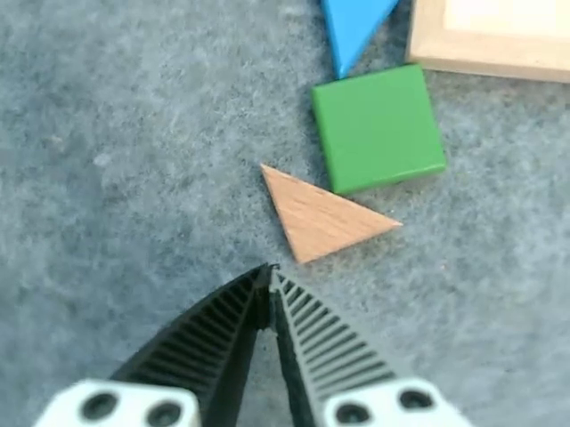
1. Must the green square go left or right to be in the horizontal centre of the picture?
left
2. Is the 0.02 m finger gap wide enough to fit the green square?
no
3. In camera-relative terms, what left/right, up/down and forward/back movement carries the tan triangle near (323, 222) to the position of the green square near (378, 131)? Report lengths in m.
0.017 right, 0.029 up, 0.001 forward
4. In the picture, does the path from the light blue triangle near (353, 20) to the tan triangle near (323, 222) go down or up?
down
